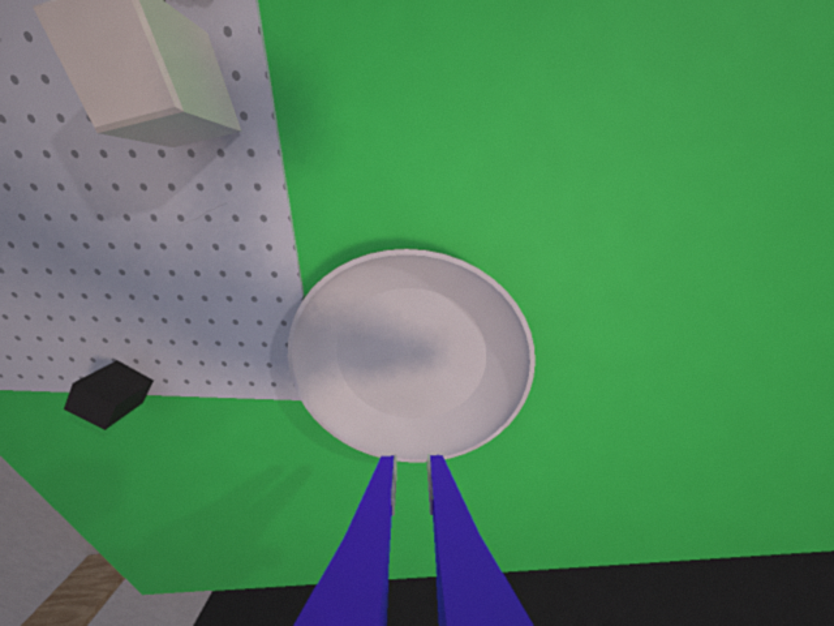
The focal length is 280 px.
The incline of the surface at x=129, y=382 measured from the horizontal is 90 degrees.
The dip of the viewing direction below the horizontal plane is 68 degrees.
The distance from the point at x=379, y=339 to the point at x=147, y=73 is 14 cm.
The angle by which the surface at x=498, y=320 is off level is 29 degrees.
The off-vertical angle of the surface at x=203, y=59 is 0 degrees.
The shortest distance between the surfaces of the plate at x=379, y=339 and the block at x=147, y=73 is 8 cm.
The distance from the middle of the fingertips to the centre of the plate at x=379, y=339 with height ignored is 1 cm.
